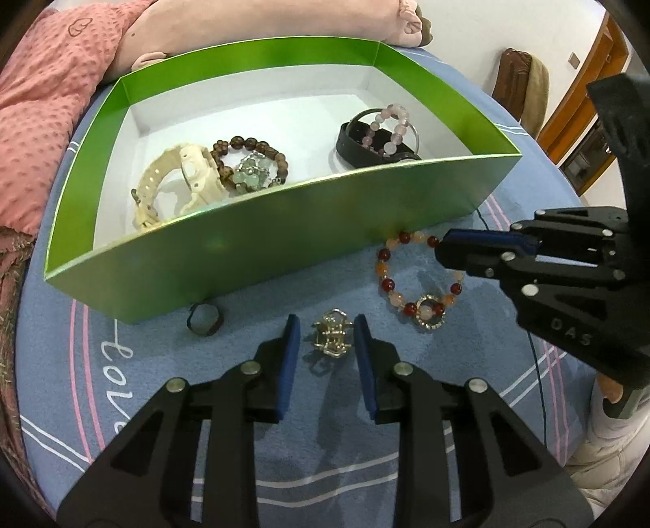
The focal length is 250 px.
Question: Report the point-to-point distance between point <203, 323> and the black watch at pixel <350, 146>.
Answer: 15.0 centimeters

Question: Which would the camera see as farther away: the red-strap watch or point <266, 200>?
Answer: not in this picture

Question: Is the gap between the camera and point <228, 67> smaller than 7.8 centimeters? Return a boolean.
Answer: false

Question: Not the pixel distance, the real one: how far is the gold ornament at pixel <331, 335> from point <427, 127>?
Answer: 20.7 centimeters

